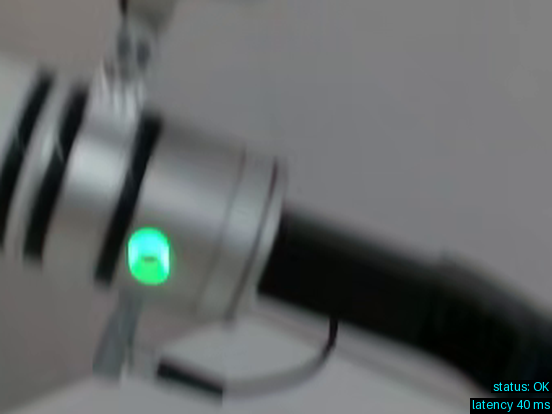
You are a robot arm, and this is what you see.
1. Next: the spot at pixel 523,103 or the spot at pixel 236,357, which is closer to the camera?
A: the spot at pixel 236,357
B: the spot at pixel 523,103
B
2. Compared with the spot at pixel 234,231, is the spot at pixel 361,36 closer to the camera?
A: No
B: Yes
A
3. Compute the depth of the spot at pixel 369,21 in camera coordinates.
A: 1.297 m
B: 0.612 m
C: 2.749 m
B
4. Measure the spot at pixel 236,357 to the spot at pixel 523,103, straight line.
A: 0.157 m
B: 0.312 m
B
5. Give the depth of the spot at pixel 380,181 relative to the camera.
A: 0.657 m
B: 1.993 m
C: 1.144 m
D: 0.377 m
A
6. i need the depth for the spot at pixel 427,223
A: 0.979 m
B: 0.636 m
B
